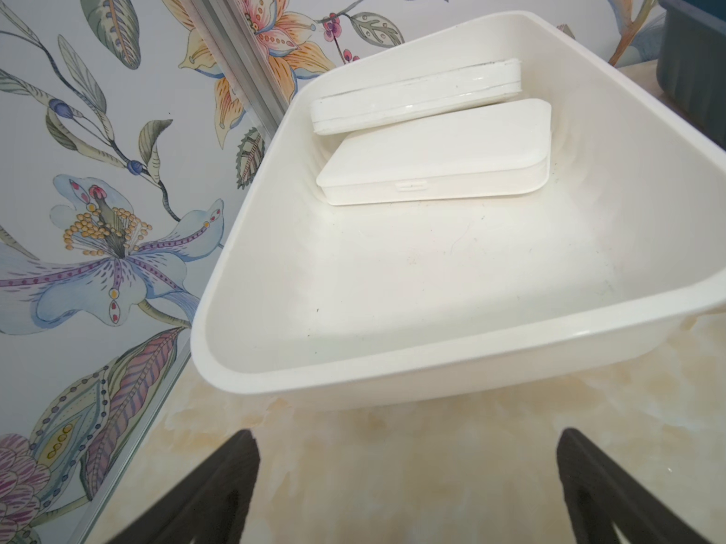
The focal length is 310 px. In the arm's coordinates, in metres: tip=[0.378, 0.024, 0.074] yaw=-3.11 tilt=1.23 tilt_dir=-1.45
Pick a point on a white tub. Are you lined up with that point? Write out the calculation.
White tub: pixel (399, 302)
Going straight down, the gripper lands at: (445, 491)
Error right in the image ≈ -0.023 m
Error up in the image ≈ 0.101 m
Image right, in the arm's axes = (cos(yaw), sin(yaw)) = (cos(-3.11), sin(-3.11)) = (-1.000, -0.032)
Image up, in the arm's axes = (-sin(yaw), cos(yaw)) = (0.032, -1.000)
Move = error right · image right + error up · image up = -0.023 · (-1.000, -0.032) + 0.101 · (0.032, -1.000) = (0.026, -0.100) m
Goal = tip + move = (0.378, 0.024) + (0.026, -0.100) = (0.404, -0.076) m
Length of the move = √(0.026² + (-0.100)²) = 0.103 m
Lined up (within 0.02 m)? 0.103 ≥ 0.02, so no
